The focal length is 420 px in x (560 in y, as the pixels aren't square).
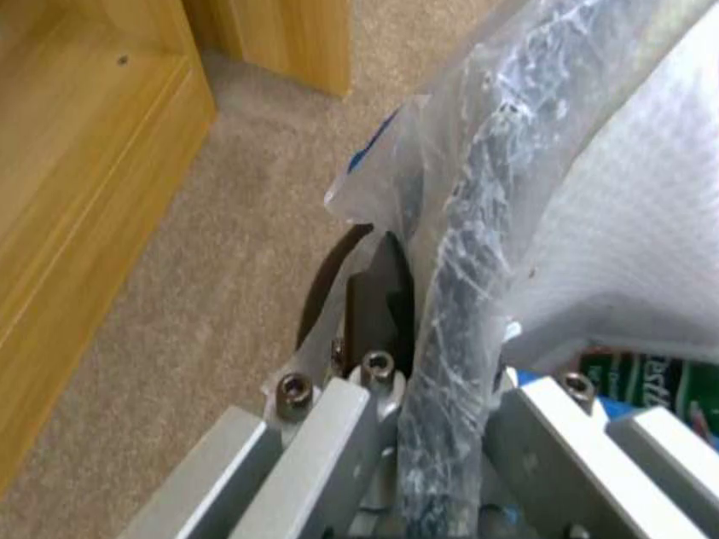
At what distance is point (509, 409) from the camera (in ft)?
0.305

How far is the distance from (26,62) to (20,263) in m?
0.210

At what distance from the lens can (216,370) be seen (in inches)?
16.79

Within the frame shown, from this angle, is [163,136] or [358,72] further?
[358,72]

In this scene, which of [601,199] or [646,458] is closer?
[646,458]

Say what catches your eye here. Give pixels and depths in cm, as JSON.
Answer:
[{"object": "white tissue", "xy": [638, 248], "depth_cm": 11.8}]

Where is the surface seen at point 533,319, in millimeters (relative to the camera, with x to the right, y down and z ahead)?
(55, 12, 133)

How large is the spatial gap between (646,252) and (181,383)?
1.347ft

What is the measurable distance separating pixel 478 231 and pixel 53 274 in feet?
1.385

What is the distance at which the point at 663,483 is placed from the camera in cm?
7.3

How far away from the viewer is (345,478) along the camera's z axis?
0.080m

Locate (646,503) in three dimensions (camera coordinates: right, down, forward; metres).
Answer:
(0.045, 0.028, 0.065)

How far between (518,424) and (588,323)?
6.9cm

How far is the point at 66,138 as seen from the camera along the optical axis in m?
0.429

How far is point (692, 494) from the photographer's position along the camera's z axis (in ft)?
0.225

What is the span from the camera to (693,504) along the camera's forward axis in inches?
2.68

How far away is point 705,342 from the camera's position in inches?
5.53

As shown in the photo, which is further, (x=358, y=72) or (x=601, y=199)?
(x=358, y=72)
